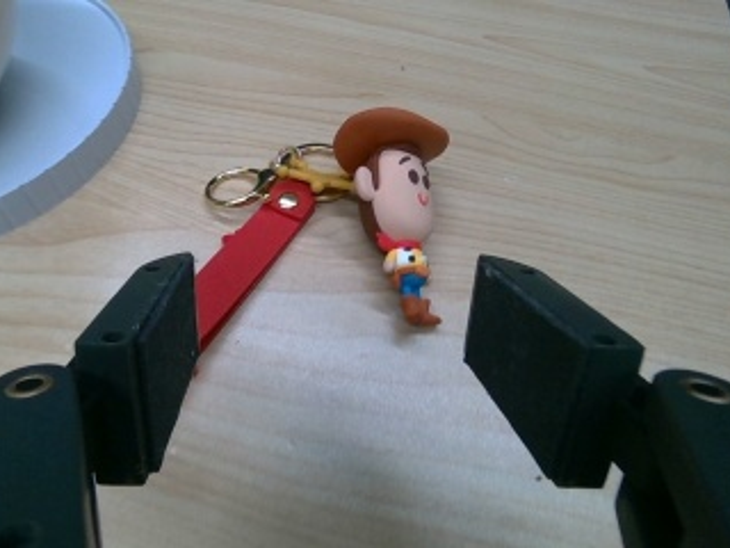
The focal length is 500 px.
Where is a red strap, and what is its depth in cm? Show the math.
Pixel: (236, 268)
Opposite edges: (223, 243), (262, 275)
Apparent span = √((262 - 223)² + (275 - 243)²) = 50 px
True span ≈ 1.8 cm
Depth = focal length × true span / apparent span = 500 × 1.8 / 50 = 18.0 cm
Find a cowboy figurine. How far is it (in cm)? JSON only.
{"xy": [386, 140], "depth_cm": 16.5}
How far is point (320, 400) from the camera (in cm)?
14.6
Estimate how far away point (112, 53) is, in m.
0.214
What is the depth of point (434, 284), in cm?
16.8
